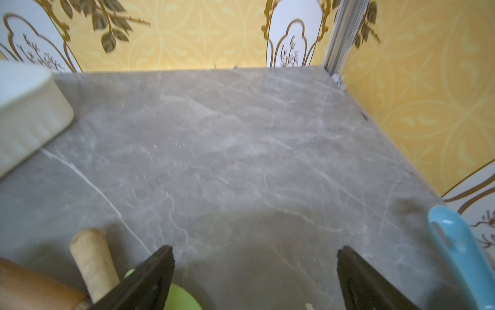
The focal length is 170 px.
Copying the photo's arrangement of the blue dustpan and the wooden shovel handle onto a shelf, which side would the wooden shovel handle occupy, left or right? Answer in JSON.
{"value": "left"}

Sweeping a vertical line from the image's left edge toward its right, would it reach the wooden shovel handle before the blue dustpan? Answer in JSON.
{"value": "yes"}

